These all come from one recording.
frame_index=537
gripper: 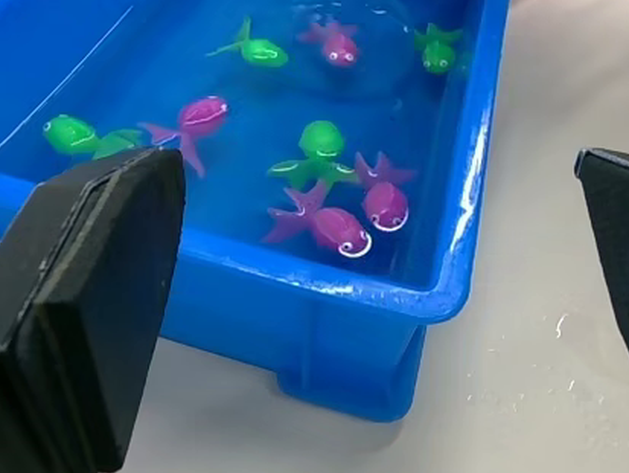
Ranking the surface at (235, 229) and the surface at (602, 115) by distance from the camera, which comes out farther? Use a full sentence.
Of the surface at (235, 229) and the surface at (602, 115), the one with the larger depth is the surface at (602, 115).
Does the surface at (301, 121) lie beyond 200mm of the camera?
yes
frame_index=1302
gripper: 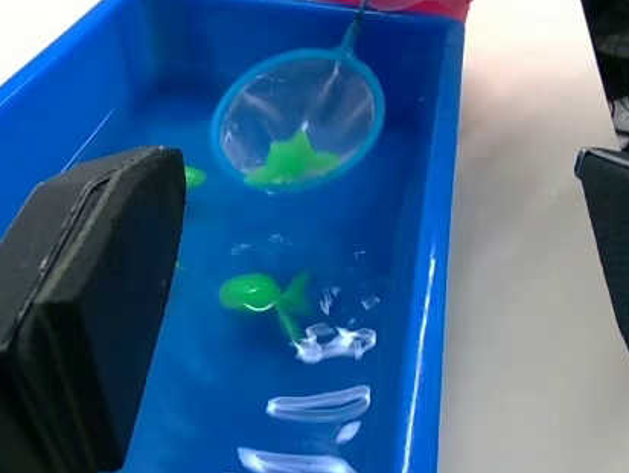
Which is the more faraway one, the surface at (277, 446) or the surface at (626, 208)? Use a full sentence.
Between the surface at (277, 446) and the surface at (626, 208), the more distant from the lens is the surface at (277, 446).
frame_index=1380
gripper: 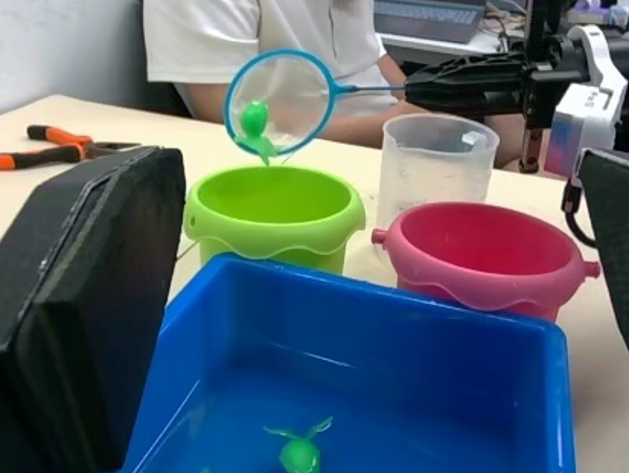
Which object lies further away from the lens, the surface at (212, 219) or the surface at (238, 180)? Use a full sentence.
Looking at the surface at (212, 219) and the surface at (238, 180), the one further back is the surface at (238, 180).
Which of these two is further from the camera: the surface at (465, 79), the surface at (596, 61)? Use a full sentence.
Of the surface at (465, 79) and the surface at (596, 61), the one with the larger depth is the surface at (465, 79).
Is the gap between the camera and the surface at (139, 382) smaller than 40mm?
no
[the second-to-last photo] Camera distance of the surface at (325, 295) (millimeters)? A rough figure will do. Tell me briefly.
From the lens, the surface at (325, 295) is about 242mm away.
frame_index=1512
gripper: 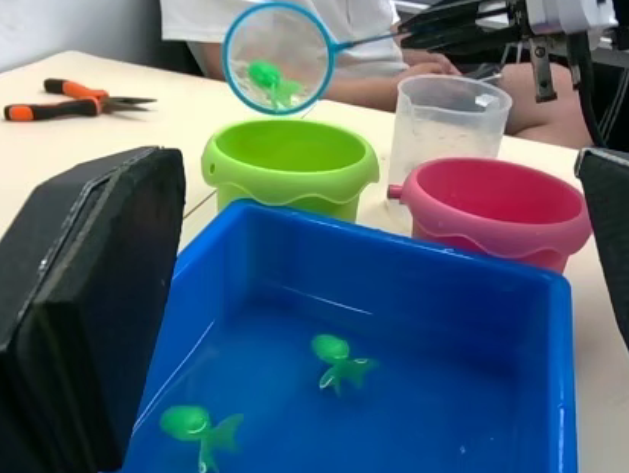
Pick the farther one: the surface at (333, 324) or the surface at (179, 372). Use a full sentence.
Ranking the surface at (333, 324) and the surface at (179, 372) by depth, the farther comes out as the surface at (333, 324).
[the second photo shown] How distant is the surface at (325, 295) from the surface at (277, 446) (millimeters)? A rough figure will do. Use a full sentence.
The 3D distance between the surface at (277, 446) and the surface at (325, 295) comes to 63mm.
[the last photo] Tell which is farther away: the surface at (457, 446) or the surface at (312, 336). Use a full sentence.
For the surface at (457, 446) versus the surface at (312, 336), the deeper object is the surface at (312, 336).
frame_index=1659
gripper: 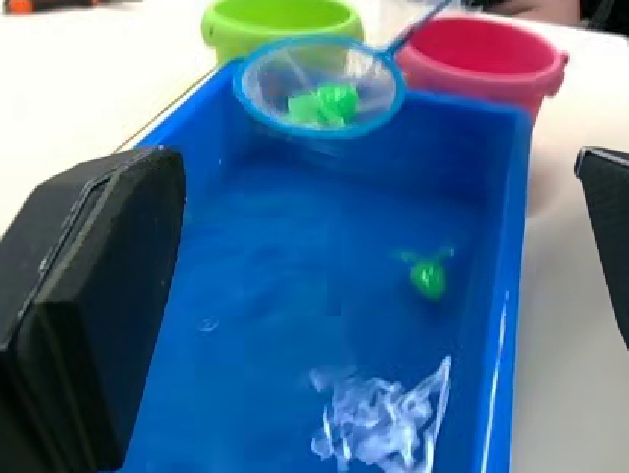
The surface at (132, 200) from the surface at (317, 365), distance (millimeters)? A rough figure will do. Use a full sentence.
Going straight from the surface at (132, 200) to the surface at (317, 365) covers 207mm.
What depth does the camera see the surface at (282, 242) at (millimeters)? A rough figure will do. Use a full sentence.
The camera sees the surface at (282, 242) at a depth of 334mm.
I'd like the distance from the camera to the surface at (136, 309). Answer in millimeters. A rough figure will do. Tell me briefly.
The depth of the surface at (136, 309) is 75mm.
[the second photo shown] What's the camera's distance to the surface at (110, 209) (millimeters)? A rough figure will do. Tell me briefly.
The surface at (110, 209) lies at roughly 68mm from the camera.
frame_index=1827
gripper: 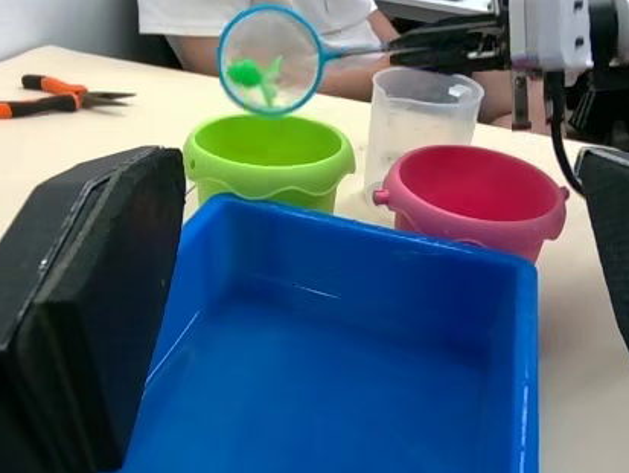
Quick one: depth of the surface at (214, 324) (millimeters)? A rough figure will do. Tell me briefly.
The surface at (214, 324) appears at a camera distance of 359mm.
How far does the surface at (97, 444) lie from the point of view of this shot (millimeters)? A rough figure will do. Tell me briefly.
Measured from the camera, the surface at (97, 444) is 71mm away.
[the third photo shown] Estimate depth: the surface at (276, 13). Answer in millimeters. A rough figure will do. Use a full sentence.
The camera sees the surface at (276, 13) at a depth of 862mm.
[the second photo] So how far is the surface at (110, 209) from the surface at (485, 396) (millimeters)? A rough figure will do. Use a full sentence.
The direct distance between the surface at (110, 209) and the surface at (485, 396) works out to 191mm.
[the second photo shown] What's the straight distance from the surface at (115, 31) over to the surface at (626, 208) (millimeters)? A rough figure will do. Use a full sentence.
The vector from the surface at (115, 31) to the surface at (626, 208) has a length of 288mm.
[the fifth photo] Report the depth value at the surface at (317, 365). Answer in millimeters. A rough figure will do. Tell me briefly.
The surface at (317, 365) appears at a camera distance of 269mm.
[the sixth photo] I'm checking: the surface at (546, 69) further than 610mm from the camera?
no
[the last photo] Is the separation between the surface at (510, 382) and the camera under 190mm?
no
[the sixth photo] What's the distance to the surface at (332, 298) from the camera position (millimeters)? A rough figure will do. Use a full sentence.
By my estimate, the surface at (332, 298) is 366mm from the camera.
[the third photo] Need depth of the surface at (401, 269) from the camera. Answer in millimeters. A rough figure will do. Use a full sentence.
The z-distance from the camera to the surface at (401, 269) is 336mm.
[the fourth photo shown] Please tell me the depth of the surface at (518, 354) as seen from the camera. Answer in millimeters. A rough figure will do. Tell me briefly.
Measured from the camera, the surface at (518, 354) is 322mm away.
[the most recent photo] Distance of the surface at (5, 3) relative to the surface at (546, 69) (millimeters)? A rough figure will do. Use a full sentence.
The estimated distance from the surface at (5, 3) to the surface at (546, 69) is 698mm.
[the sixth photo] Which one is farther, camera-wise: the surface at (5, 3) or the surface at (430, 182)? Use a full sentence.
Looking at the surface at (5, 3) and the surface at (430, 182), the one further back is the surface at (5, 3).
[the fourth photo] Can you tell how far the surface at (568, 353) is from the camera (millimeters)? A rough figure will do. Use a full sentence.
The distance between the camera and the surface at (568, 353) comes out to 262mm.
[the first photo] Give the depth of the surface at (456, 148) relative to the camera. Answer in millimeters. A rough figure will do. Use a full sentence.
The camera sees the surface at (456, 148) at a depth of 182mm.
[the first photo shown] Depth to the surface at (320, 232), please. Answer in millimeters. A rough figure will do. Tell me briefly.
The camera is separated from the surface at (320, 232) by 220mm.
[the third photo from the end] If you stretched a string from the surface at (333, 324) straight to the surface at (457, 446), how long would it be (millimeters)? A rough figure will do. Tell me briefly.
The surface at (333, 324) and the surface at (457, 446) are 100mm apart.
